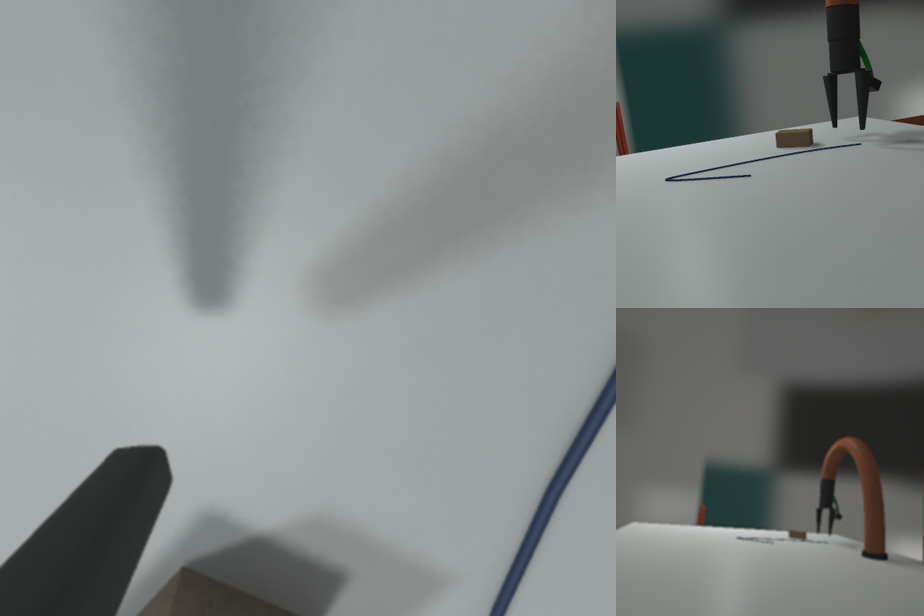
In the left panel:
If I'm looking through this camera, how far away is the point at (492, 235)? Tell me briefly.

Roughly 11.3 centimeters from the viewpoint.

Next: the point at (132, 15) or the point at (229, 309), which is closer to the camera? Answer in a sentence.

Pretty sure it's the point at (132, 15).

Tell me the distance from the viewpoint to the point at (457, 96). Tell me briefly.

Approximately 10.2 centimeters.

Looking at this photo, what's the depth of the point at (517, 156)? Tell me briefly.

10.6 centimeters from the camera.

please estimate depth for the point at (395, 200)
Tell me briefly.

Roughly 11.1 centimeters from the viewpoint.

Camera distance of the point at (567, 534)? Answer in a sentence.

It's roughly 14.9 centimeters from the lens.

